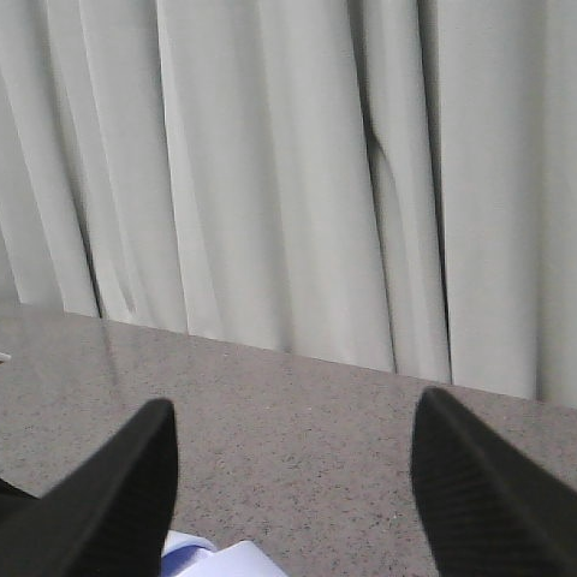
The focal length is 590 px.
Operator: How big is the gap between the gripper tips and the slipper @ (x=227, y=558), in inches?
Robot: around 7.4 inches
